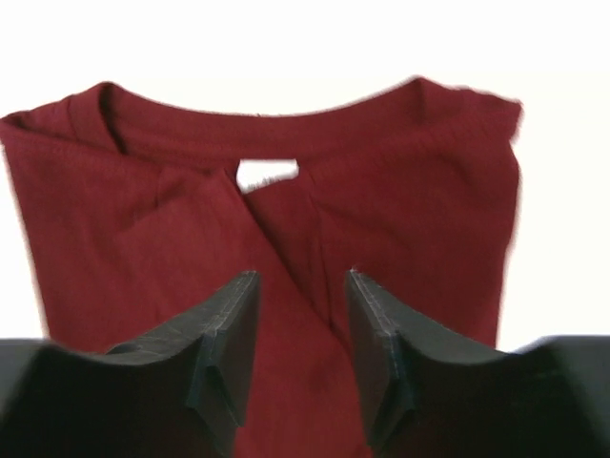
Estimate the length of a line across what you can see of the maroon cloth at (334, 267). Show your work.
True span ≈ 25.6 cm
Edge pixels: (36, 273), (503, 265)
Apparent span = √((503 - 36)² + (273 - 265)²) = 467 px
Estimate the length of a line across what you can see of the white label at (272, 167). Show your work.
True span ≈ 3.2 cm
Edge pixels: (238, 178), (295, 160)
Apparent span = √((295 - 238)² + (178 - 160)²) = 60 px
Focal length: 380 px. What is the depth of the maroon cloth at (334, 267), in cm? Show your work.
Distance = focal length × true span / apparent span = 380 × 25.6 / 467 = 20.8 cm
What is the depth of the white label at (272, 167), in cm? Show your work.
Distance = focal length × true span / apparent span = 380 × 3.2 / 60 = 20.3 cm
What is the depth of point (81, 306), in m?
0.213
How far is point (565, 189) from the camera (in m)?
0.187
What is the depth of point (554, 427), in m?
0.032
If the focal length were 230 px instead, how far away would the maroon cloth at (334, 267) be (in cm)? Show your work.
Distance = focal length × true span / apparent span = 230 × 25.6 / 467 = 12.6 cm
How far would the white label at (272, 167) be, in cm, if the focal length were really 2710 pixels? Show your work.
Distance = focal length × true span / apparent span = 2710 × 3.2 / 60 = 144.5 cm
